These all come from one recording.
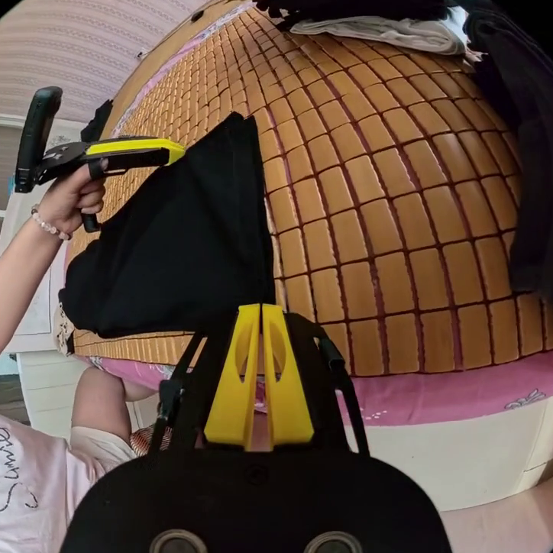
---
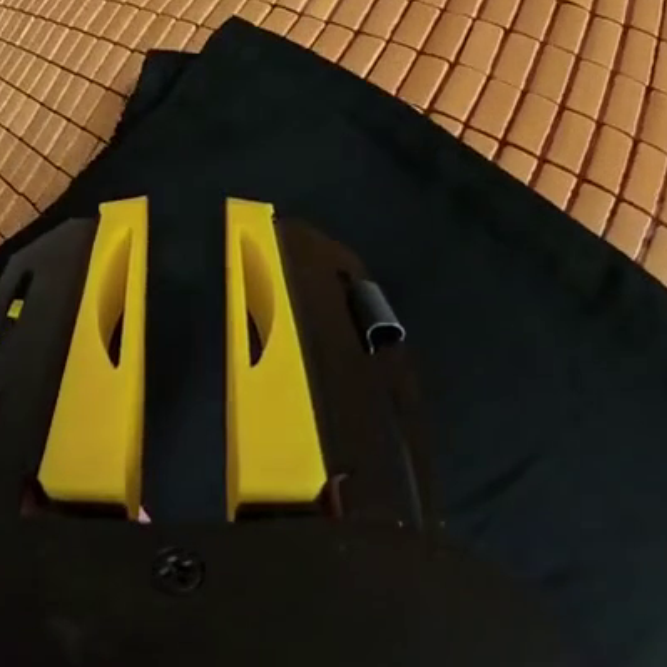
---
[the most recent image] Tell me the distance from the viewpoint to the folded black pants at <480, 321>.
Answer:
25.9 cm
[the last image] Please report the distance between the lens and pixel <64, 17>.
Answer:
35.4 cm
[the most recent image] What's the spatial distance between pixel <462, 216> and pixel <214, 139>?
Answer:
16.9 cm
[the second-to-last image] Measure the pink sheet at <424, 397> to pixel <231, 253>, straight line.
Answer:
21.2 cm
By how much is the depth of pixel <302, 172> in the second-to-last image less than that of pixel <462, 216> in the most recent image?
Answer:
7.2 cm
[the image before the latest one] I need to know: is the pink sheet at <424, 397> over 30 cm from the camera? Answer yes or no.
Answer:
no
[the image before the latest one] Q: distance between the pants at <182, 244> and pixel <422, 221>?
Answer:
23.7 cm
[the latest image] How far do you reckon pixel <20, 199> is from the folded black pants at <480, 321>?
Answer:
38.5 cm
